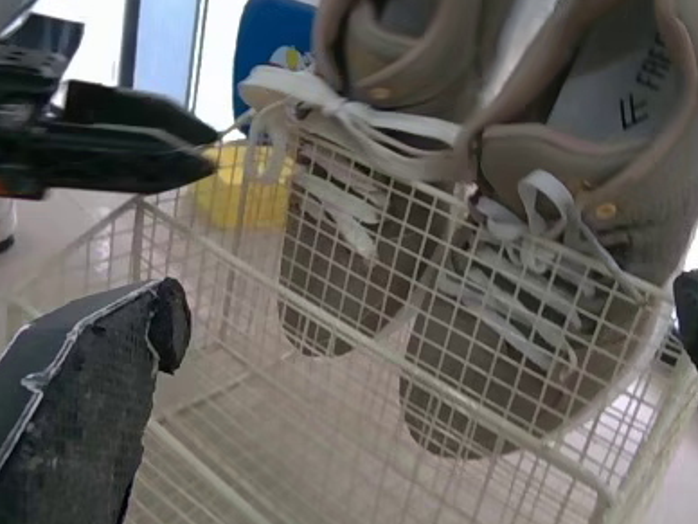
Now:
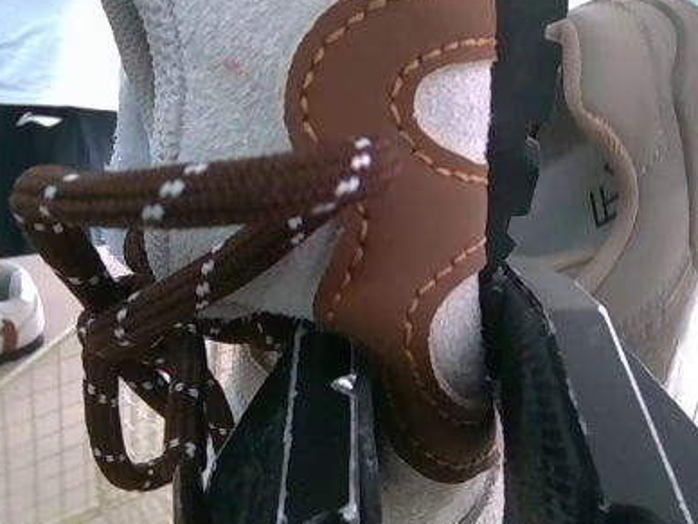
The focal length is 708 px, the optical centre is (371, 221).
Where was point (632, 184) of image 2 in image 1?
[693, 82]
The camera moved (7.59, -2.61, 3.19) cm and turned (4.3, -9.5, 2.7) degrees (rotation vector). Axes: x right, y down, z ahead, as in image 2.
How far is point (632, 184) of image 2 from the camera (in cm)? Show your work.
Same point in image 1: (693, 82)
Lens distortion: small
Without the rotation = (693, 82) rotated by (-4.3, 9.5, -2.7) degrees = (835, 107)
Shift in x = 835 - 632 = 203 px
Pixels from centre = 835 - 371 = 464 px
Depth = (focal length * move right - pixels from centre * move ahead) / shift = (708 * 7.59 - 464 * 3.19) / 203 = (5373.72 - 1480.16) / 203 = 3893.56 / 203 = 19.2 cm
